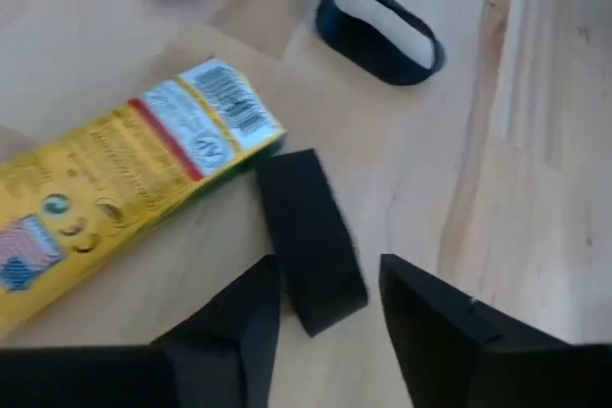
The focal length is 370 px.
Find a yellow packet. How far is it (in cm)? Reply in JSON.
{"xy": [34, 220], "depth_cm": 8.6}
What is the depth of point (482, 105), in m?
0.167
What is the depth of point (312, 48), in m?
0.151
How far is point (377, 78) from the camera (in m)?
0.155
